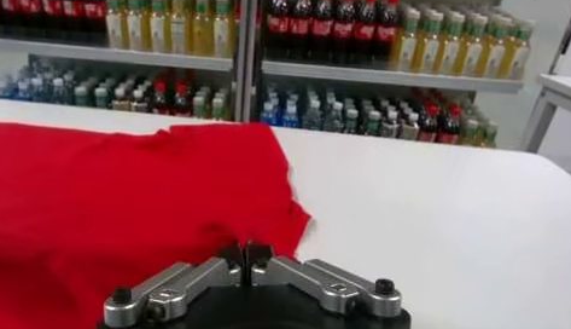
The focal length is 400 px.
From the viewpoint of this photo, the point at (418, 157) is 58.2 cm away.
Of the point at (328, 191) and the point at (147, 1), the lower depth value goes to the point at (328, 191).
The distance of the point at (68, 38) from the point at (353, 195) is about 129.9 cm.
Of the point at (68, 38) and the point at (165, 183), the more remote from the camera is the point at (68, 38).
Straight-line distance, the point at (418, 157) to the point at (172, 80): 116.1 cm.
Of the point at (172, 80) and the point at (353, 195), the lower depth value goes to the point at (353, 195).
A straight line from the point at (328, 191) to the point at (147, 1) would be 117.1 cm long.
